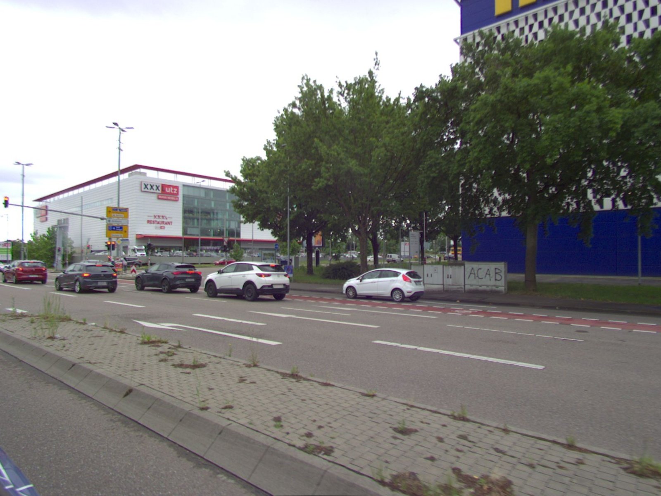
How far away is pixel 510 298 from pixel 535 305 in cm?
225

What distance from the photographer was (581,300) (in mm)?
18757

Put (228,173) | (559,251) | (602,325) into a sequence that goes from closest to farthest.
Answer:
1. (602,325)
2. (559,251)
3. (228,173)

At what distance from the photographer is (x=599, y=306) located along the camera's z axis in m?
16.5

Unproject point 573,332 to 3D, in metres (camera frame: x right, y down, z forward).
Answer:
(5.69, 1.92, 9.86)

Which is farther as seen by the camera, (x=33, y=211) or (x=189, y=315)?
(x=33, y=211)

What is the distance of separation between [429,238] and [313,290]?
34.6 meters

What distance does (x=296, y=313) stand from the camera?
1270cm

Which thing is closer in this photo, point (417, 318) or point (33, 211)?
point (417, 318)

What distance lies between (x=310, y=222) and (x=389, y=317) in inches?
922

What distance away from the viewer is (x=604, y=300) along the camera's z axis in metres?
18.6

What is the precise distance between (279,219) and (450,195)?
1856 cm

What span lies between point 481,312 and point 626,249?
73.6 ft

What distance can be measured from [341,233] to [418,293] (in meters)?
27.1

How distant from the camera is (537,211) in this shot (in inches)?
778

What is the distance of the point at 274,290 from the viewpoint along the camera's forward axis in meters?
16.4

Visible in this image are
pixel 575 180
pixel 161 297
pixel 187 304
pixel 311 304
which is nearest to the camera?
pixel 187 304

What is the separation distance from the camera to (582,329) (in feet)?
34.8

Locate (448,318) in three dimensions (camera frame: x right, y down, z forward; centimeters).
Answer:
(345, 201, 1218)

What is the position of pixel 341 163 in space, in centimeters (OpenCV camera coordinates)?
(58, -443, 2231)

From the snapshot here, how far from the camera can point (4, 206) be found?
31415 millimetres

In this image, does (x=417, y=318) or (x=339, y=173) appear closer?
(x=417, y=318)

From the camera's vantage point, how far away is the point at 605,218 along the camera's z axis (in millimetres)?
30804
